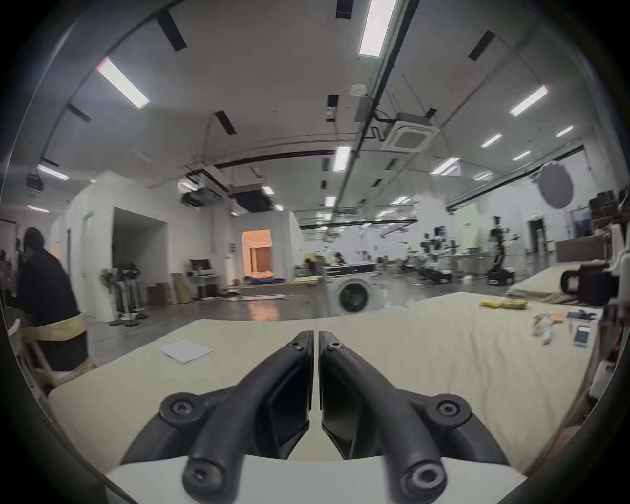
The direct distance between the surface at (x=332, y=218) and the surface at (x=260, y=114) works out to 5.5 metres.
Along the camera's viewing axis, the surface at (x=331, y=320) is 1.0 metres out.
The surface at (x=426, y=172) is at a depth of 6.5 metres.
